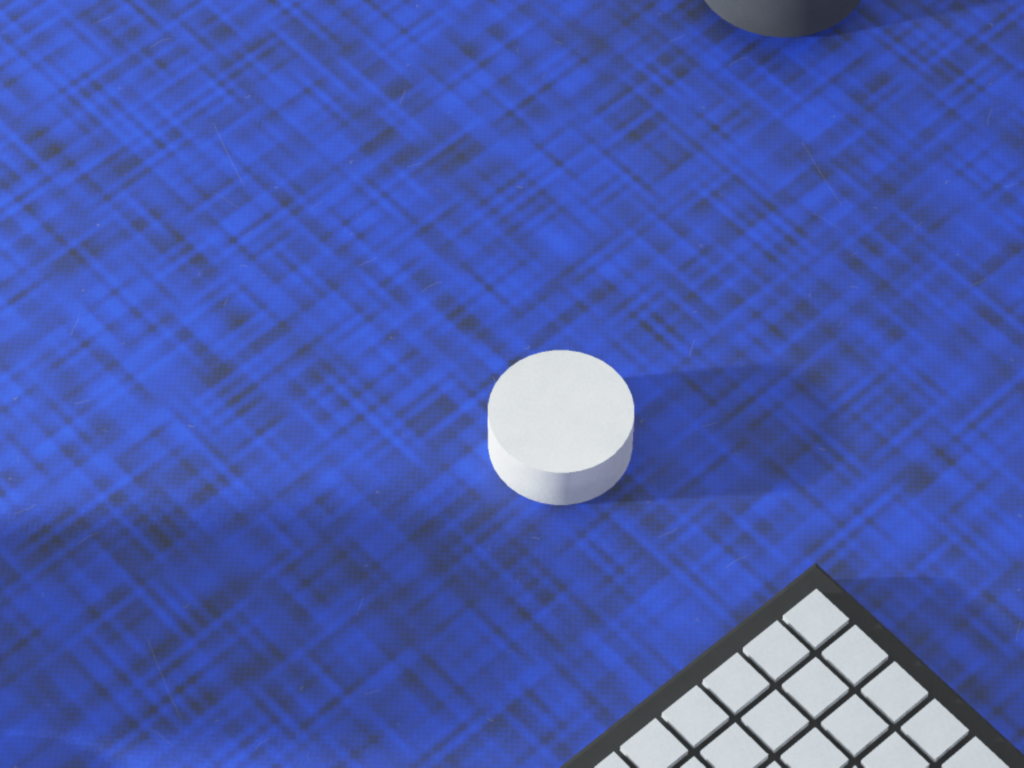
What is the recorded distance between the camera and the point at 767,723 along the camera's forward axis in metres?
1.010

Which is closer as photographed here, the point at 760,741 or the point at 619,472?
the point at 760,741

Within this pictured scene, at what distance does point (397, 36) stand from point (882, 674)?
345 mm

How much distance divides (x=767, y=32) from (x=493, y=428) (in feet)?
0.743

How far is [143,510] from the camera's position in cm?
107.7

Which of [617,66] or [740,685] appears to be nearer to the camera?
[740,685]

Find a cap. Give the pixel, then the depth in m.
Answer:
(560, 427), 1.070 m

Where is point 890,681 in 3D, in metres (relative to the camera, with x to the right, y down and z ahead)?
(0.129, 0.101, 1.018)

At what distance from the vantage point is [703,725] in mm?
1009

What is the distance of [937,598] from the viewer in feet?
3.464

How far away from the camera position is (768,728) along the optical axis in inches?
39.71

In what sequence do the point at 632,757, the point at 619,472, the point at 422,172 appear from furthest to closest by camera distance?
the point at 422,172
the point at 619,472
the point at 632,757

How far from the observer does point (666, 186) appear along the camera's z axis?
1.158m

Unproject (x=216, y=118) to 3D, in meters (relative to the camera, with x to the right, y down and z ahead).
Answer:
(-0.116, -0.104, 1.177)

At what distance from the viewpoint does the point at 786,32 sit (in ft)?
3.911

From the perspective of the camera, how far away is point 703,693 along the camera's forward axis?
1016mm

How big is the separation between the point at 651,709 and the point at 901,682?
85 mm

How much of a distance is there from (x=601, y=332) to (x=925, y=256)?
128mm
